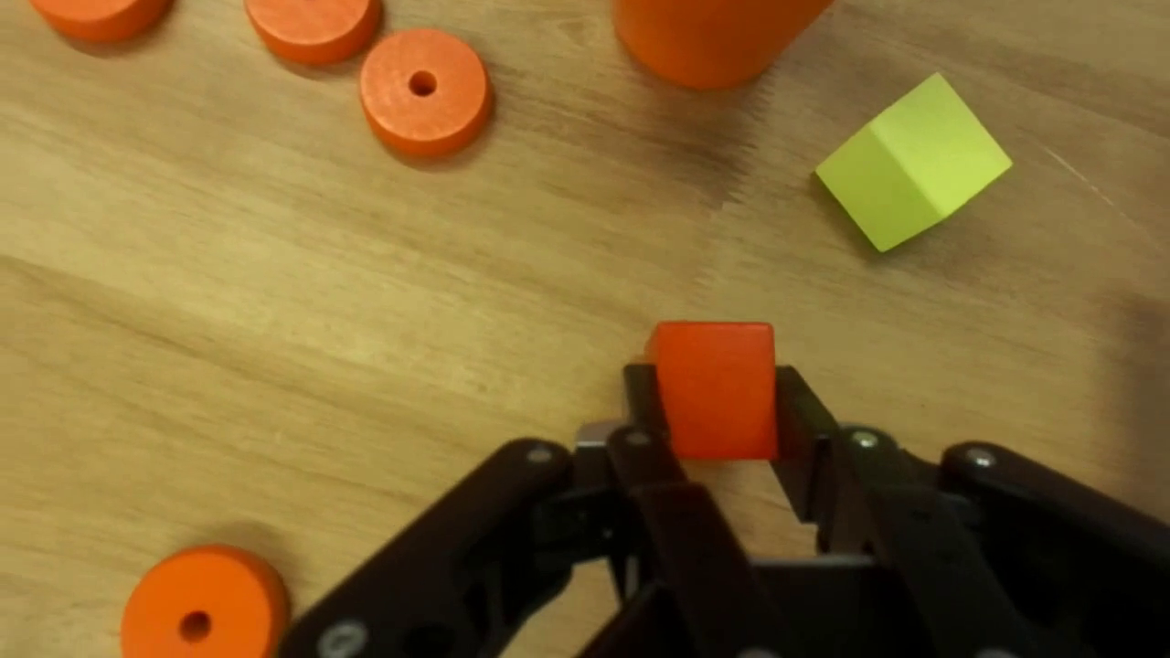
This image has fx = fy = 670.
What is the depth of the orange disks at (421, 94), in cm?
18.6
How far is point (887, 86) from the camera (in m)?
0.220
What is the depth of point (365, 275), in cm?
19.1
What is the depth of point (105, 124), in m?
0.190
